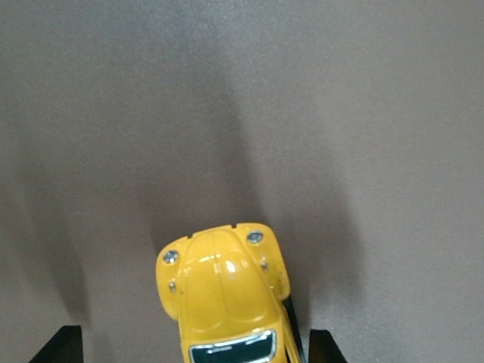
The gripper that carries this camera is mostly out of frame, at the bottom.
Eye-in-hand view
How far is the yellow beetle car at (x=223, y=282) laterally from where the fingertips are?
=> Right by 0.4 in
